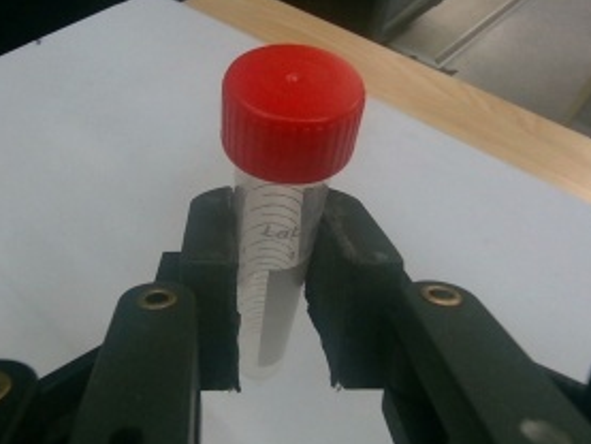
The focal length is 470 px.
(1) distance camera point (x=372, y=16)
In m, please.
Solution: Roughly 1.403 meters.
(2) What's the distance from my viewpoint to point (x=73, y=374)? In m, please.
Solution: 0.062 meters from the camera.
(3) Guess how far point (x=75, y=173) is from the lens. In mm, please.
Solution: I'd estimate 268 millimeters.
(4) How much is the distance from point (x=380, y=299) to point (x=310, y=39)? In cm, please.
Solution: They're about 40.0 centimeters apart.
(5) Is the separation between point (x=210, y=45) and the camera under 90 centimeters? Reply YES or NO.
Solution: YES
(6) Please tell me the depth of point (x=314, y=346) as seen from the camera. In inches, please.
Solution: Roughly 8.6 inches from the viewpoint.
